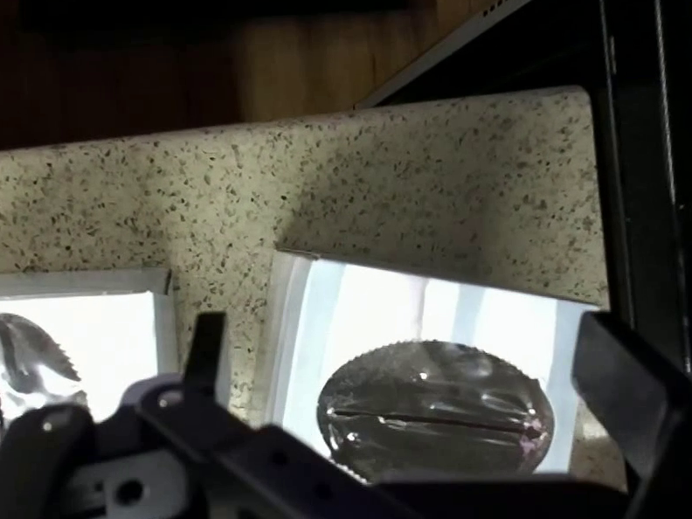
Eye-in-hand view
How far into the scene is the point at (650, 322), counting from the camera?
Around 39.0 centimetres.
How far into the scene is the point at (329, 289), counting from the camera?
Around 24.6 centimetres.
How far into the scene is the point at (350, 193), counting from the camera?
Around 37.7 centimetres.
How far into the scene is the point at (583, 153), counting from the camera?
Around 40.5 centimetres.
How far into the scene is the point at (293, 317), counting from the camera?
Around 26.4 centimetres.
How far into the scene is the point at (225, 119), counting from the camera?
Around 116.9 centimetres.
